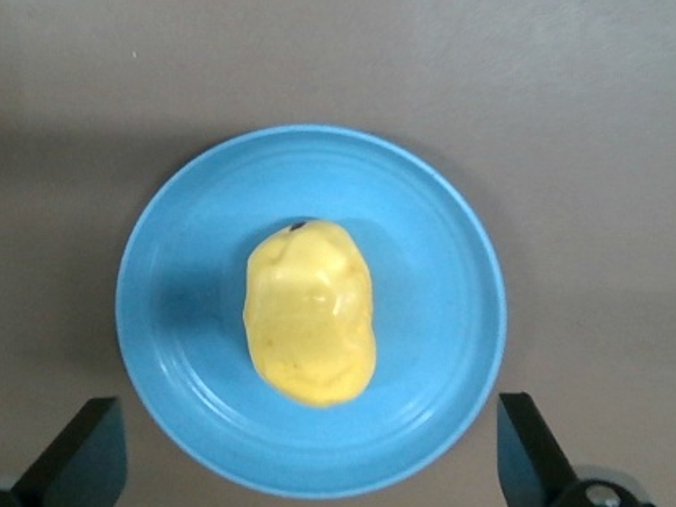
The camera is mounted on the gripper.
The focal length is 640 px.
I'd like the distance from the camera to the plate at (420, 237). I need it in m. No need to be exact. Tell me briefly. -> That's 0.32 m.
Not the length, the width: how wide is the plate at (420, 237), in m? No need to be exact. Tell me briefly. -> It measures about 0.19 m.
